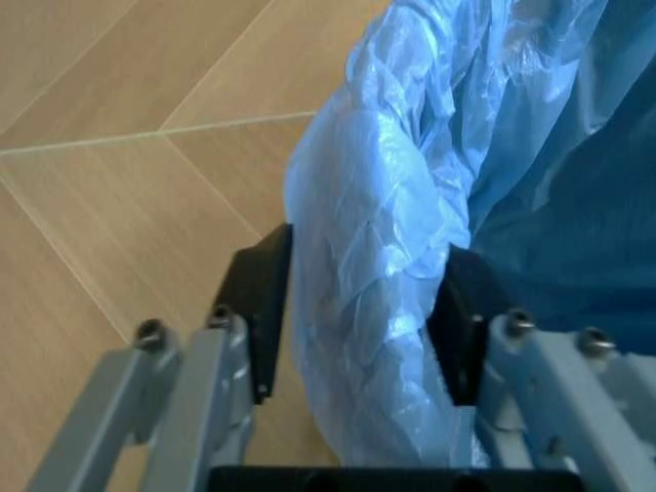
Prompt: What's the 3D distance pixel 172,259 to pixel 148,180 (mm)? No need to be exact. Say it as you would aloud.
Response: seventy-one millimetres

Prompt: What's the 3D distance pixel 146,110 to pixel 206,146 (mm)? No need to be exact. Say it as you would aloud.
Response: seventy-four millimetres

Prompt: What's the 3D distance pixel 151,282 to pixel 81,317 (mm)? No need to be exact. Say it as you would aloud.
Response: sixty-one millimetres

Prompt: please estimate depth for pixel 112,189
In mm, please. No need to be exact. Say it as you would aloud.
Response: three hundred nineteen millimetres

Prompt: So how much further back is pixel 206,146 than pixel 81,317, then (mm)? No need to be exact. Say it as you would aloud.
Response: fifty-two millimetres

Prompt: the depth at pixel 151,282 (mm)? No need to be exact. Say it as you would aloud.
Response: two hundred ninety-seven millimetres

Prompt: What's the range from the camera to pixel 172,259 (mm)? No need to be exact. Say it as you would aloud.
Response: three hundred four millimetres

